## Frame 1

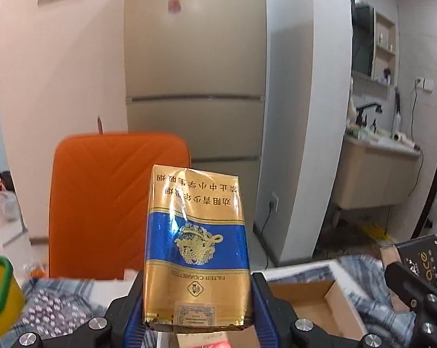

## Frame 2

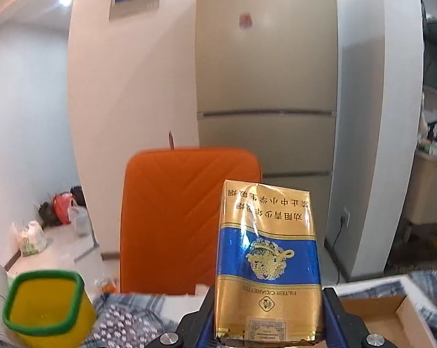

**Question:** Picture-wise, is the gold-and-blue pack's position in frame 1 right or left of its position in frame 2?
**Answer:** Left

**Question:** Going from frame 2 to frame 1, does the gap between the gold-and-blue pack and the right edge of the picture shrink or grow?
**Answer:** Grow

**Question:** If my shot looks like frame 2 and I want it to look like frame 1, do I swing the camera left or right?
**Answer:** Right

